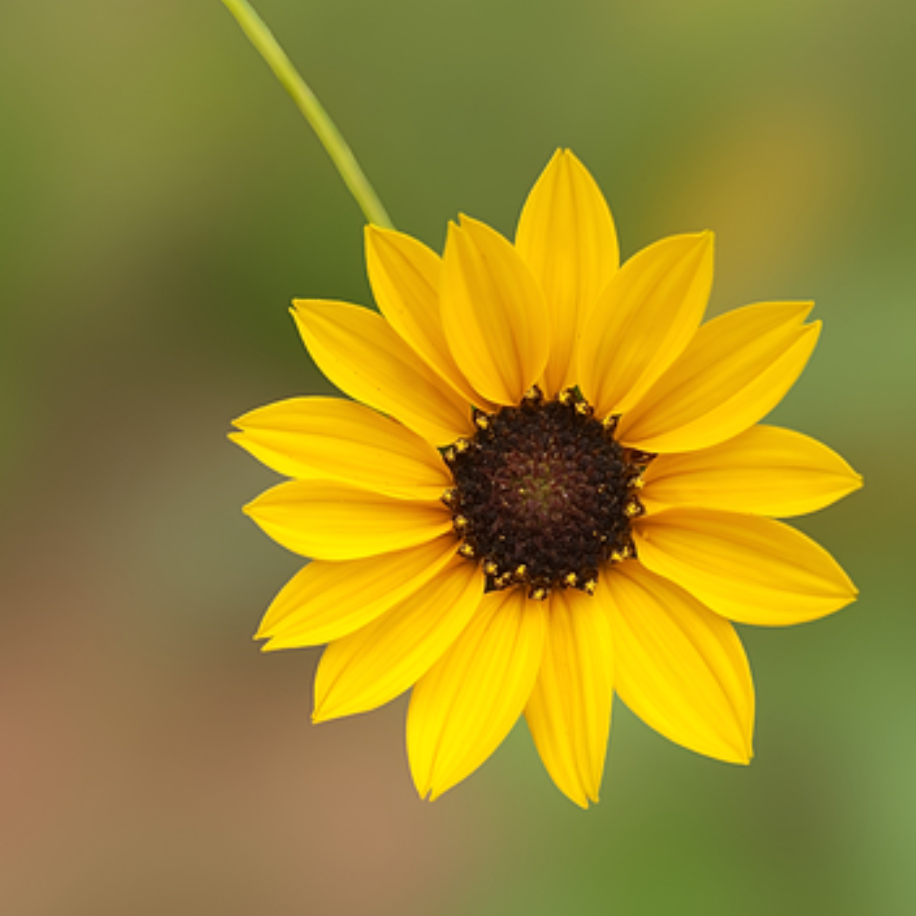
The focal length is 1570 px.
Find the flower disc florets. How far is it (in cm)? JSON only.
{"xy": [545, 495], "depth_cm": 15.7}
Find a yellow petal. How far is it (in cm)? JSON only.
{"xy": [568, 253], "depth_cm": 14.6}
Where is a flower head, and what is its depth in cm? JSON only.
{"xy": [545, 490], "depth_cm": 15.7}
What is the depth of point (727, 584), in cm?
15.2
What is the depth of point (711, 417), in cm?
14.9
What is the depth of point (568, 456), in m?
0.16
